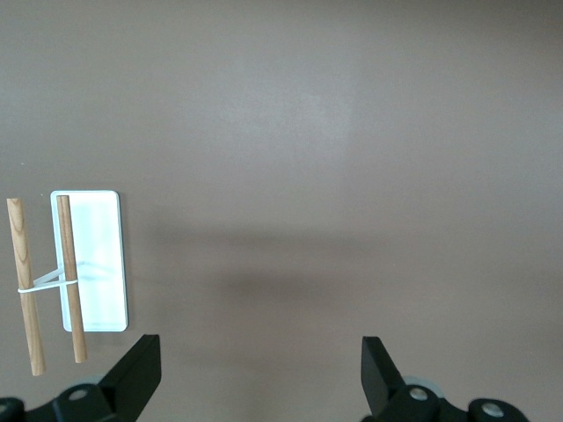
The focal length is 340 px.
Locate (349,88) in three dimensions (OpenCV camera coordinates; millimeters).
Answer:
(100, -193, 520)

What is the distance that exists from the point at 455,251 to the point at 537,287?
16.0cm

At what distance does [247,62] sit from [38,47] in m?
0.316

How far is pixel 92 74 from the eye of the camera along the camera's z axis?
0.516 meters

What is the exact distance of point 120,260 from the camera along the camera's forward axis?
1.831 feet

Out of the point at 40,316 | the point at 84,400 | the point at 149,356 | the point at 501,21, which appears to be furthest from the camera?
the point at 40,316

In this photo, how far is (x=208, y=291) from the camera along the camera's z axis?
1.887 feet

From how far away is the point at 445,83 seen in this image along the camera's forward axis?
51.9 cm

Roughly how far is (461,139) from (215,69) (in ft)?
1.300

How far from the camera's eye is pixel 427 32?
507 mm

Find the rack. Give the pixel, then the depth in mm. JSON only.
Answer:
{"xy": [92, 258], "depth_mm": 556}

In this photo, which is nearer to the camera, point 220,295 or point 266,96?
point 266,96

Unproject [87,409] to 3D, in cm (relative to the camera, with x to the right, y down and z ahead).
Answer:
(-5.6, 5.6, 9.7)

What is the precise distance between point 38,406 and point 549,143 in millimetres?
979

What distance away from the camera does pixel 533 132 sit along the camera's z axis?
1.744ft

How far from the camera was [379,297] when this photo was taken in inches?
22.73

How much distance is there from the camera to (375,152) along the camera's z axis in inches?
21.12
